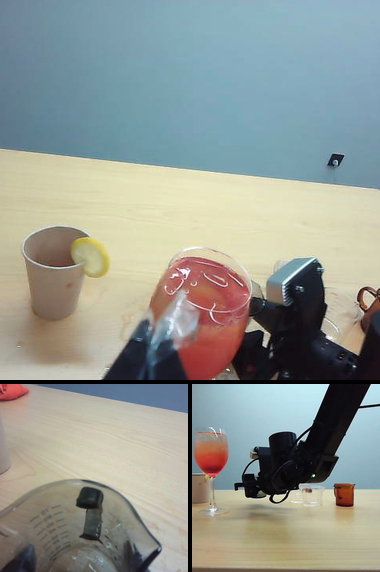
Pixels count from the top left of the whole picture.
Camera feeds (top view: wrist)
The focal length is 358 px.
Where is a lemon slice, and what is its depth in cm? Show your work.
Location: (91, 256)
Endpoints: (75, 240), (106, 272)
Apparent size = √((106 − 75)² + (272 − 240)²) = 45 px
Physical size ≈ 4.8 cm
Distance = focal length × physical size / apparent size = 358 × 4.8 / 45 = 38.2 cm
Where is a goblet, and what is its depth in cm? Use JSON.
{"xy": [204, 316], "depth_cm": 24.6}
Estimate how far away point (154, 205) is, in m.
0.693
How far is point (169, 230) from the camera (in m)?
0.634
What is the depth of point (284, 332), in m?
0.381
